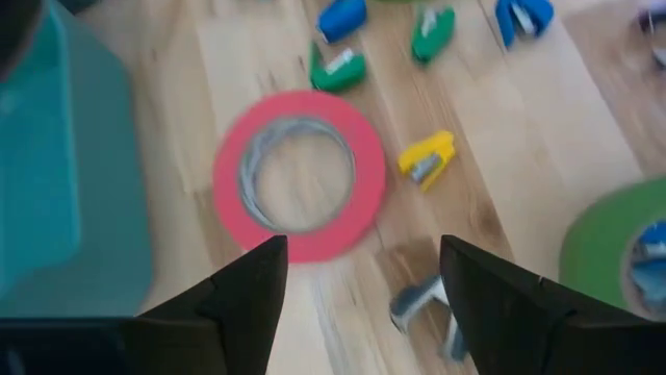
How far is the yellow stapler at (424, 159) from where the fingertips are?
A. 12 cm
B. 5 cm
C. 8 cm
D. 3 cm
A. 12 cm
